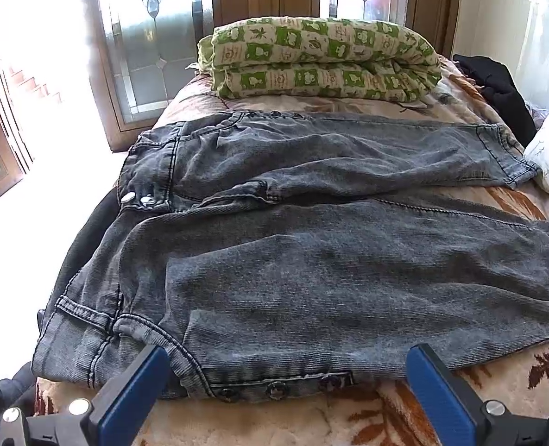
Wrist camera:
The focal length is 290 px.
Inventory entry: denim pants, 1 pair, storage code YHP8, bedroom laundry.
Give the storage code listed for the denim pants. YHP8
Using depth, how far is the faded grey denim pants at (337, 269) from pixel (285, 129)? around 20.3 centimeters
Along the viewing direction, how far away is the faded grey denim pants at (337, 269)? around 21.3 centimeters
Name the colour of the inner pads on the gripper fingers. The inner pads on the gripper fingers are blue.
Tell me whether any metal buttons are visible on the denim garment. Yes, there are metal buttons on the denim garment.
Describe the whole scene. A pair of dark denim pants is spread out across a bed with a patterned cover. A folded, patterned quilt lies behind the pants, with wood-framed glass panels in the background. Two gripper fingers reach in from the bottom of the view.
